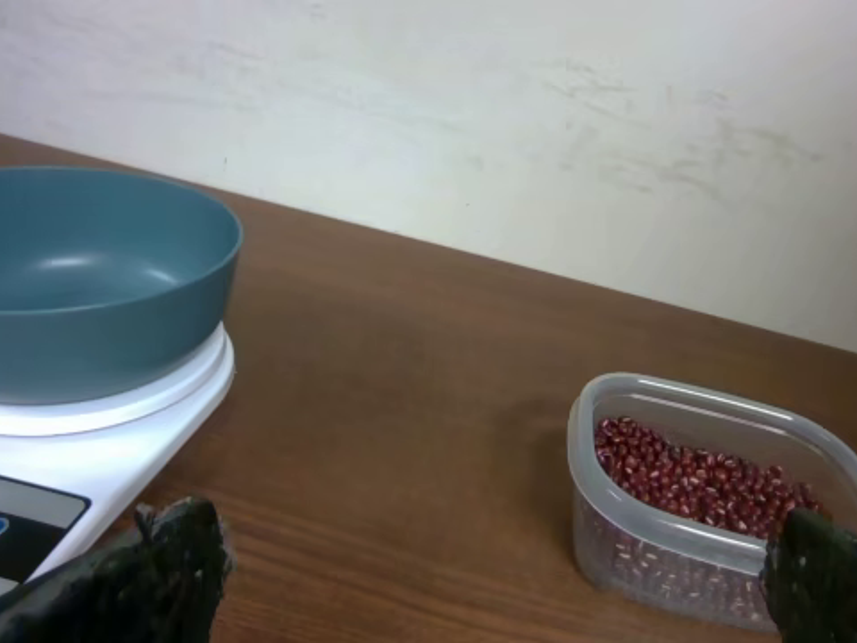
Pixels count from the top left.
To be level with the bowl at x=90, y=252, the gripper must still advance 26 cm.
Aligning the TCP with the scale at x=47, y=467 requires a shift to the left.
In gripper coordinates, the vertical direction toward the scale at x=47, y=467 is down.
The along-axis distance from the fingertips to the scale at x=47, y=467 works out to 14 cm.
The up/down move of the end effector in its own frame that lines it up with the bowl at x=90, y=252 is 4 cm down.
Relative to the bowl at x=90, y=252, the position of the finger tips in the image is lower.
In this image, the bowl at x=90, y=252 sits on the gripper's left.
